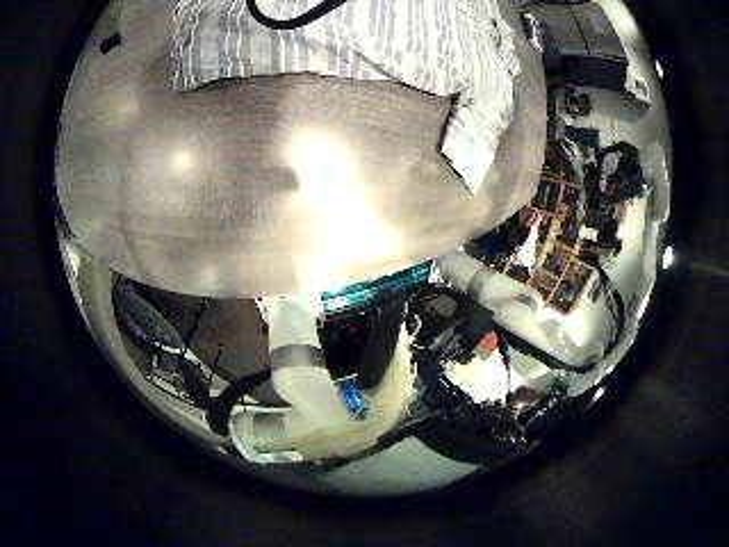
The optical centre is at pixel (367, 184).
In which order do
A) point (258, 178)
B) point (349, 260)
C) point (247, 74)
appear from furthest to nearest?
point (349, 260) > point (258, 178) > point (247, 74)

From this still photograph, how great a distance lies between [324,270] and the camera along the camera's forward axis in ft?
0.74

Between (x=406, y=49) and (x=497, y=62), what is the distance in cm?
27.9

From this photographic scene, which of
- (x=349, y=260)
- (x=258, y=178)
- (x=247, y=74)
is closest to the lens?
(x=247, y=74)

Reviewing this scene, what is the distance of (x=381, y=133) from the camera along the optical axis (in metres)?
0.21

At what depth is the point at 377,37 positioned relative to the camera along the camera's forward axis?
0.551 ft

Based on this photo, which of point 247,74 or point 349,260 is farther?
point 349,260

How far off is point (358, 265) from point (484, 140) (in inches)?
12.50

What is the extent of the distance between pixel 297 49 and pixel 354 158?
136 millimetres

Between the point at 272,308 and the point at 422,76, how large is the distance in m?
0.47

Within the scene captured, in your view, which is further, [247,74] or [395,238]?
[395,238]

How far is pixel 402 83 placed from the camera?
210 mm

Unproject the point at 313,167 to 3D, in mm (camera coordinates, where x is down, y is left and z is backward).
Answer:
(-19, 61, -190)

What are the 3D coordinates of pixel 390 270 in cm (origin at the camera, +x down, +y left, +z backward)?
(14.8, -4.0, -27.7)

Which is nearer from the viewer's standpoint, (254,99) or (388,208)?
(254,99)

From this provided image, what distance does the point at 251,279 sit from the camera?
0.18 m

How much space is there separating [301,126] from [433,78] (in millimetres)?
184

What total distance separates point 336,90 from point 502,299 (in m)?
0.52

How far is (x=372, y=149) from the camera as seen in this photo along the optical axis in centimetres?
21.5

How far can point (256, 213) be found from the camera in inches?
6.81

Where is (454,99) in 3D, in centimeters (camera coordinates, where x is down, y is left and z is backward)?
(-14.5, -14.8, -25.4)

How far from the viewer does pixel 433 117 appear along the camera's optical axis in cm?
24.4

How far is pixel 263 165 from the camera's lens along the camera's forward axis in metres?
0.17
